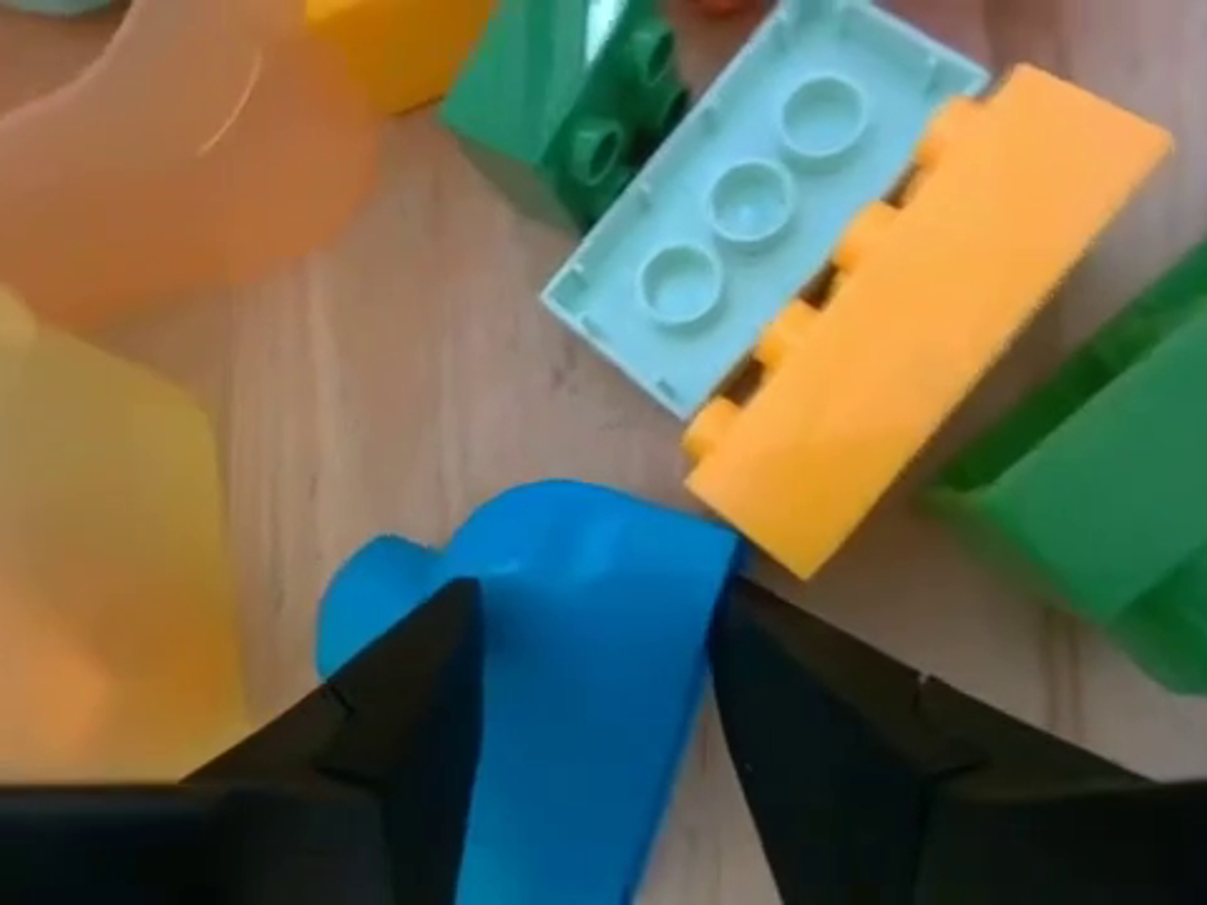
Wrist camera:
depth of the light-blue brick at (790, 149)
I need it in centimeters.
approximately 11.5 centimeters
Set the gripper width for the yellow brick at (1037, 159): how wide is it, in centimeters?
approximately 2.2 centimeters
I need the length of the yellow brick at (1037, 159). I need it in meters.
approximately 0.063 meters
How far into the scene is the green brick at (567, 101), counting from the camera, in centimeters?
approximately 11.6 centimeters
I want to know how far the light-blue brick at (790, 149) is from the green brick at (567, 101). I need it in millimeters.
approximately 32 millimeters
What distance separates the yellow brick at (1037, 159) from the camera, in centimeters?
approximately 9.2 centimeters
